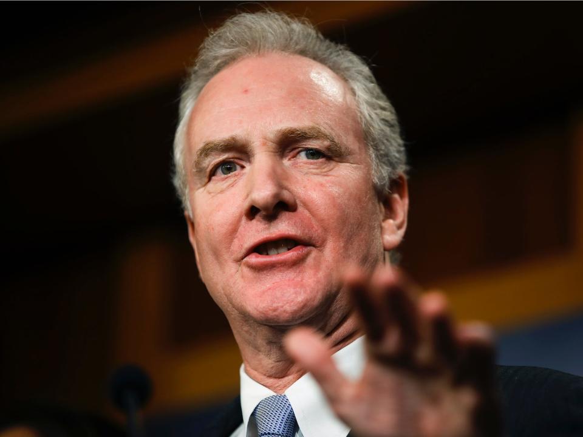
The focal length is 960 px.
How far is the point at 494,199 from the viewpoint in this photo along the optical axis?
13.6 ft

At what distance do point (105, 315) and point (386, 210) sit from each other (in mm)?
2844

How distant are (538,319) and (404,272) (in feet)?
1.89

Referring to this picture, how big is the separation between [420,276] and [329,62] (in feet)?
5.93

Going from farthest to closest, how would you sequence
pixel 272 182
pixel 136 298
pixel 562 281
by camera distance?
pixel 136 298, pixel 562 281, pixel 272 182

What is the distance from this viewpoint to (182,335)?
15.3 ft

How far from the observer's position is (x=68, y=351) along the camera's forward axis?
4910 mm

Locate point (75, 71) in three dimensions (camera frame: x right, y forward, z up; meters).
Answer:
(-1.00, 4.46, 0.68)

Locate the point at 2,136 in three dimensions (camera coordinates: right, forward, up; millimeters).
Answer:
(-1371, 4566, 390)

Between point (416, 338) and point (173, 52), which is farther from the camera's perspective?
point (173, 52)

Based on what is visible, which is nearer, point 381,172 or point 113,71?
point 381,172

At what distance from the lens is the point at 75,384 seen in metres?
4.78

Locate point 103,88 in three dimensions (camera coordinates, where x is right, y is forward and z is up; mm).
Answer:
(-861, 4414, 596)

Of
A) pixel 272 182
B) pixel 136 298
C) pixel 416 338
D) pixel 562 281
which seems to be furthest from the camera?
pixel 136 298

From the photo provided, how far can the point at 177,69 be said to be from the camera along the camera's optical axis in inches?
165

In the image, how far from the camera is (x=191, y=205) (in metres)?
2.40

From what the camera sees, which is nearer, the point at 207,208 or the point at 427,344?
the point at 427,344

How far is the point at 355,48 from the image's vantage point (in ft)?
12.8

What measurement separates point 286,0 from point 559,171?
1.36 meters

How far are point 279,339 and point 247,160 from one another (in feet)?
1.40

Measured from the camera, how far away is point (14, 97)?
14.9 ft

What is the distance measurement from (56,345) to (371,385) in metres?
3.99

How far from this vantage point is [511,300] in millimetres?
3871
